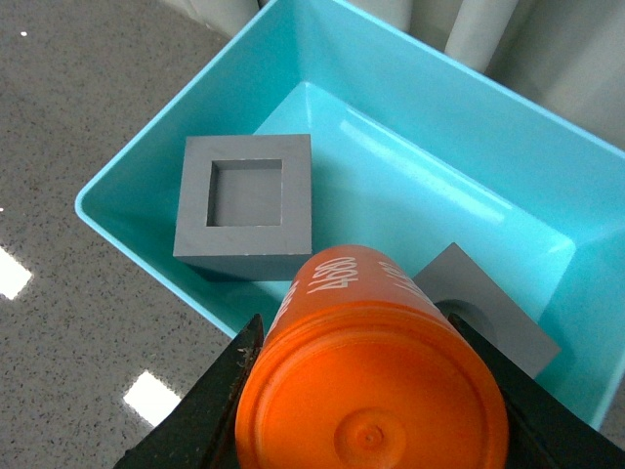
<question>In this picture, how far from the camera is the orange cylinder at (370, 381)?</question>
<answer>Approximately 64 millimetres.</answer>
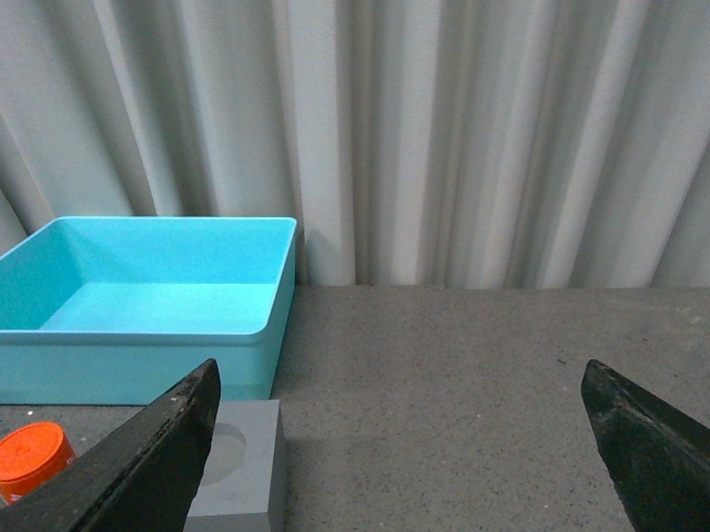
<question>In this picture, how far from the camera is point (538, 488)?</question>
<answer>Approximately 357 millimetres.</answer>
